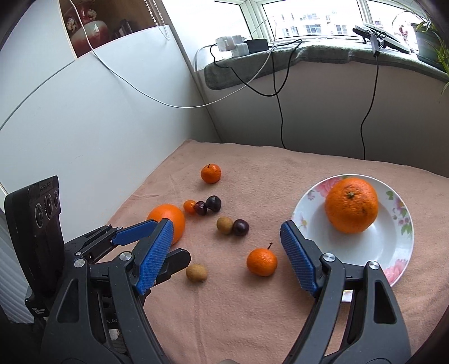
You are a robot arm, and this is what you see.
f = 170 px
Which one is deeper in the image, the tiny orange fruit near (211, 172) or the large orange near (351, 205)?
the tiny orange fruit

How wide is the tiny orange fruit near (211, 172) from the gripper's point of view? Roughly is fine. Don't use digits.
forty-one millimetres

